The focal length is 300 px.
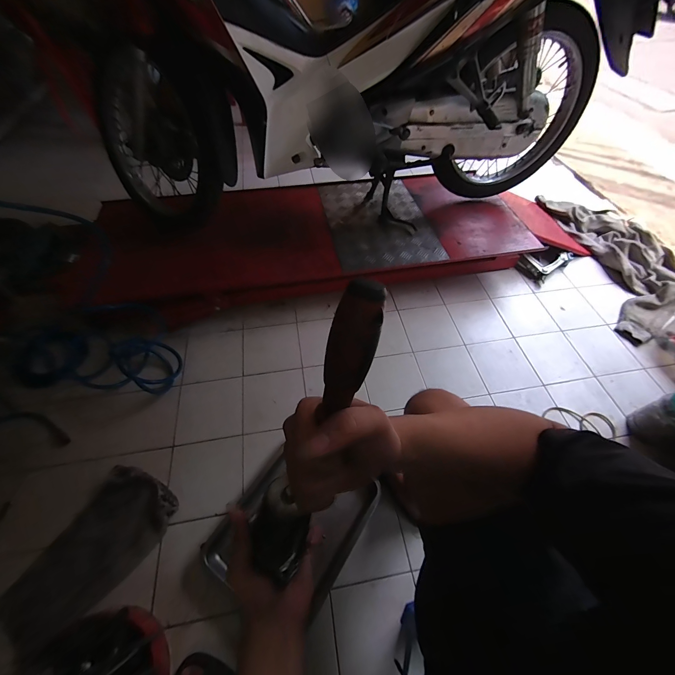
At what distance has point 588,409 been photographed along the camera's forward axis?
0.960m

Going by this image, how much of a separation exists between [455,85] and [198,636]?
4.936 ft

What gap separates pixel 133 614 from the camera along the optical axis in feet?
2.015

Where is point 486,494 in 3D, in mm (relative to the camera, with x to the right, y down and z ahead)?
(181, 190, 366)

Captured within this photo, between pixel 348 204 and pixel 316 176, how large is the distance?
24.66 inches

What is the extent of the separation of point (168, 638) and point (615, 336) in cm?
160.6

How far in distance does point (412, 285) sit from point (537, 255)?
1.878 feet

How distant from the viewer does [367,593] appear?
692mm

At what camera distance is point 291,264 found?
120.0 centimetres

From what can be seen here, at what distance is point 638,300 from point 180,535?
176.9 centimetres

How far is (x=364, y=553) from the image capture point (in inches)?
28.48

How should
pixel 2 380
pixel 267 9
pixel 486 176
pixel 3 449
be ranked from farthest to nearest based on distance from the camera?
pixel 486 176 > pixel 2 380 > pixel 3 449 > pixel 267 9

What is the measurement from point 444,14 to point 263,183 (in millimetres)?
1252

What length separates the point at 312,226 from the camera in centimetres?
122.9

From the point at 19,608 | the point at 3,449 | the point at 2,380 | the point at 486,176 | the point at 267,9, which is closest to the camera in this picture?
the point at 19,608

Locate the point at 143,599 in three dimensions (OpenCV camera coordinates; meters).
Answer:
(-0.426, 0.575, 0.662)

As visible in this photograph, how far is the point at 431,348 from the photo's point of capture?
1.085m

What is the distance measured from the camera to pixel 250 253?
1.154m

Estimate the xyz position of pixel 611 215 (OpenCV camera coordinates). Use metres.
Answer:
(1.337, -0.594, 1.469)

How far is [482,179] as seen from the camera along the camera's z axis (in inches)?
47.70

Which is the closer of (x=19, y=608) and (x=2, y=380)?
(x=19, y=608)

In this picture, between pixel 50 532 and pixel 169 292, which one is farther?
pixel 169 292

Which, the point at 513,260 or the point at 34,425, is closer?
the point at 34,425
